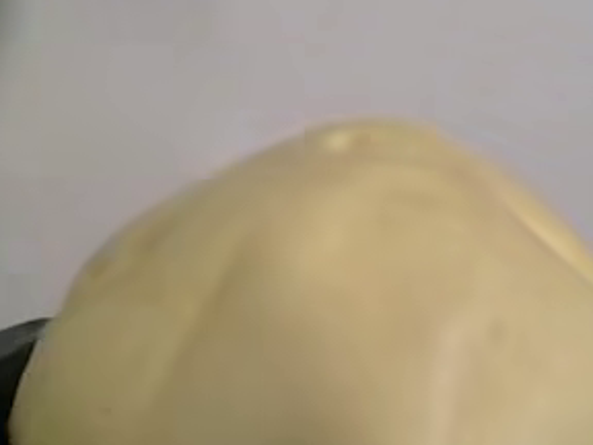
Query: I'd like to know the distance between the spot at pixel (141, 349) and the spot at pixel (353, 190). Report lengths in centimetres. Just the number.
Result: 2.2
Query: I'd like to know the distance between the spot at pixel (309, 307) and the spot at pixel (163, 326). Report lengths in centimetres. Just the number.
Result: 1.2
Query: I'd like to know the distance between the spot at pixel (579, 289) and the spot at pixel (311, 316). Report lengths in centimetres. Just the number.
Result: 2.5
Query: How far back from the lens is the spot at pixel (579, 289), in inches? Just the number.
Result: 2.8
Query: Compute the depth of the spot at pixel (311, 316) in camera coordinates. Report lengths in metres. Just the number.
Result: 0.061
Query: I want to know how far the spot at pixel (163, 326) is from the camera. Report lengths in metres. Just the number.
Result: 0.065
